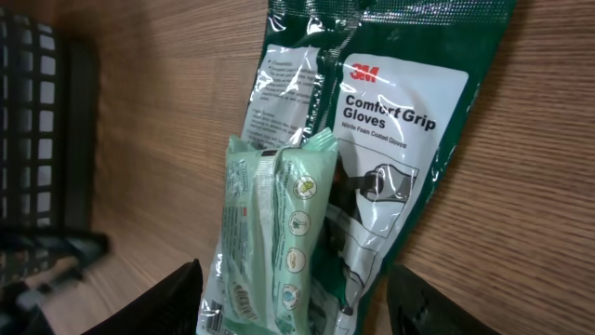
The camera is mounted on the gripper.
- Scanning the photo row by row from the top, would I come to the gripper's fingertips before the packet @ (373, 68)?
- no
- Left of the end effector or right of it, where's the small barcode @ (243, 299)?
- left
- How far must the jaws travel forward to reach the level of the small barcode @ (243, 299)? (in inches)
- 2.3 inches
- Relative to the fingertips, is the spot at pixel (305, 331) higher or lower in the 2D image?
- lower
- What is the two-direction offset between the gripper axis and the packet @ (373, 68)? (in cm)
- 4.0 centimetres right, then 5.3 centimetres up
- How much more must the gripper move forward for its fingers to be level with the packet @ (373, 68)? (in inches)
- 3.6 inches
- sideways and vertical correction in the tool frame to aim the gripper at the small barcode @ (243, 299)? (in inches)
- 1.2 inches left, then 3.0 inches down
